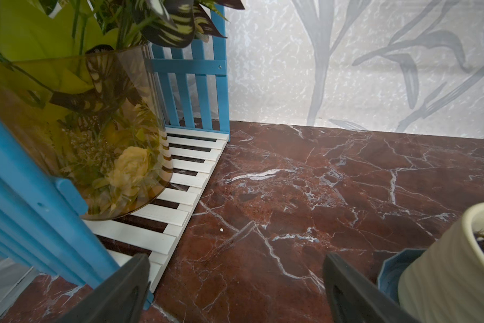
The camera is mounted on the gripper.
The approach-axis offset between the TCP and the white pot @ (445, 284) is 1.1 cm.
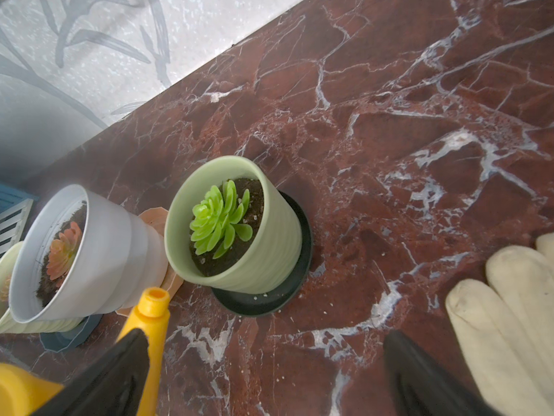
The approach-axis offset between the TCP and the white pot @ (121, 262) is 13.2 cm.
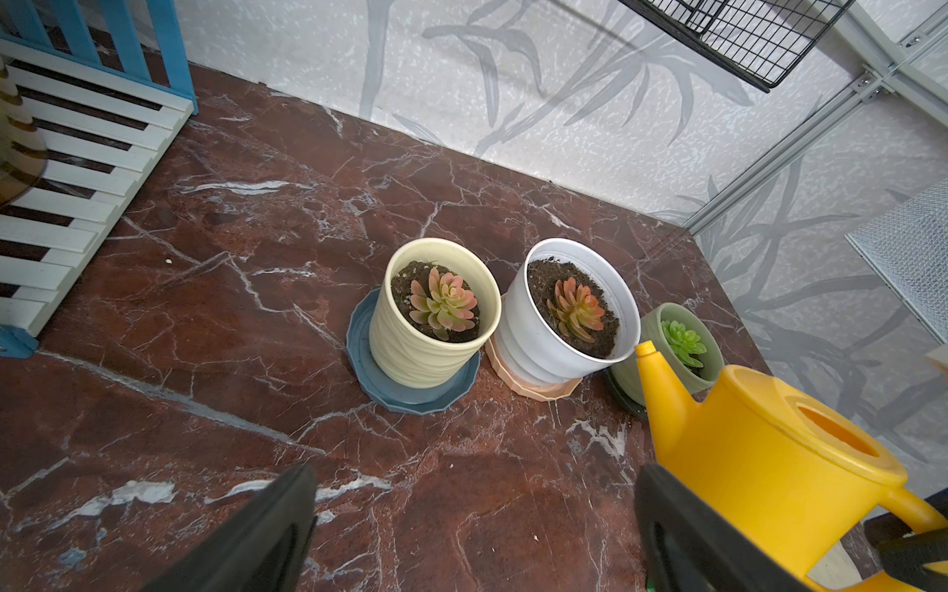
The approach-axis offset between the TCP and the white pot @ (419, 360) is 15.4 cm.
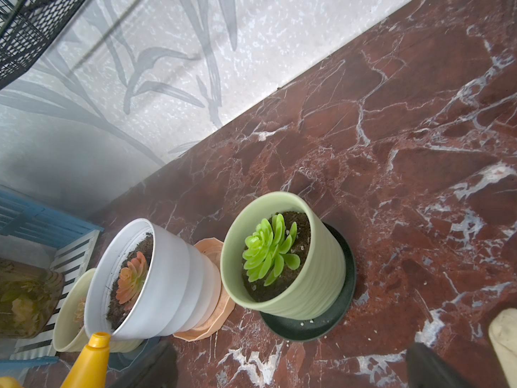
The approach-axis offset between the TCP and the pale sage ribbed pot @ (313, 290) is 9.3 cm.
